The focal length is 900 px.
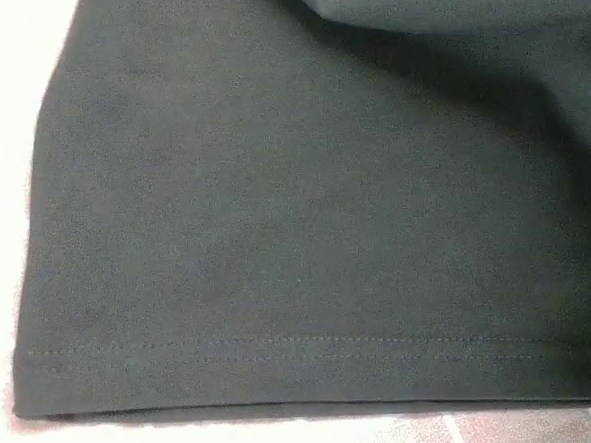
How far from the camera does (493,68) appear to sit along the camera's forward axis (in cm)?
31.5

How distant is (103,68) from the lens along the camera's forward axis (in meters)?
0.34

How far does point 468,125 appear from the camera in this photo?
325 millimetres

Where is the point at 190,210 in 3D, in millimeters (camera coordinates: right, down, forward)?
(-37, -4, 332)

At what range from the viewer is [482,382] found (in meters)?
0.31

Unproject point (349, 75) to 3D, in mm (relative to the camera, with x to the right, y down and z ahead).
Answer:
(20, -54, 335)

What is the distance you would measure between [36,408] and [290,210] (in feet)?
0.36

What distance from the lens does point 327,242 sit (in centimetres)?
32.5

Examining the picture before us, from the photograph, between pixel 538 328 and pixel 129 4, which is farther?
pixel 129 4

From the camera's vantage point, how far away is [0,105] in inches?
13.88

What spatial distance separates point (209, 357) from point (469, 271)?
0.315ft

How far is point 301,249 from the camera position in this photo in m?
0.33

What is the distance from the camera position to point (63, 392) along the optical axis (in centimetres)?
32.2

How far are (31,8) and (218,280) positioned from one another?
0.420ft

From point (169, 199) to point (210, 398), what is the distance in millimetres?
72

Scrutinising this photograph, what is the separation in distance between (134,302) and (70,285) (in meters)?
0.02

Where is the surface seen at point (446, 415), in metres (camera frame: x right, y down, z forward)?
(0.053, 0.068, 0.312)

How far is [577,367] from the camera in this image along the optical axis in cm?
30.3
